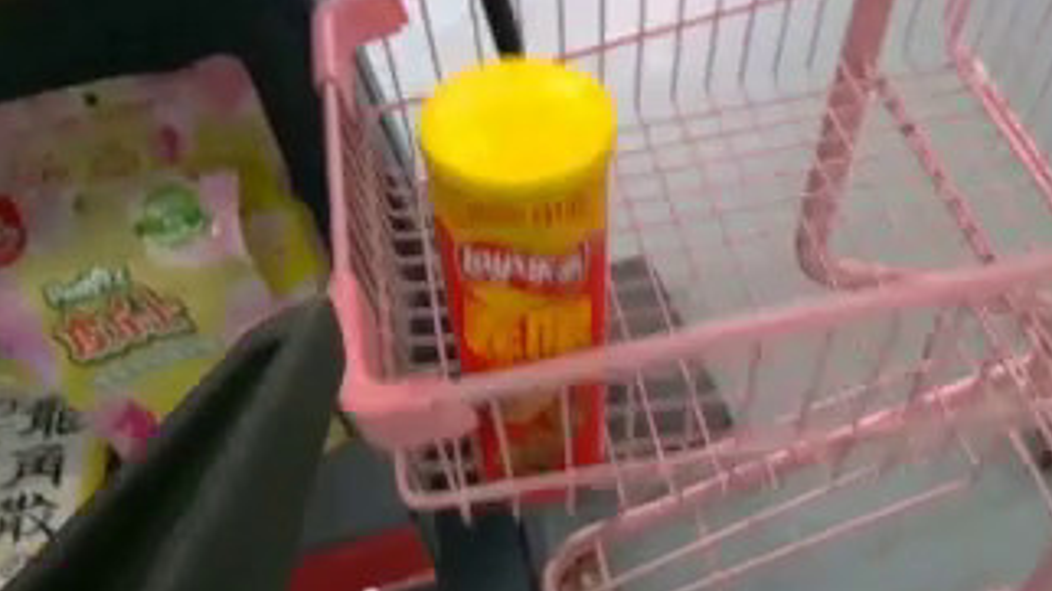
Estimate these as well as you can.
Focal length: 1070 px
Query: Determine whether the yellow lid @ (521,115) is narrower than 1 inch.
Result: No
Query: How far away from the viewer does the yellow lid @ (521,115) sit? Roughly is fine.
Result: 15 inches
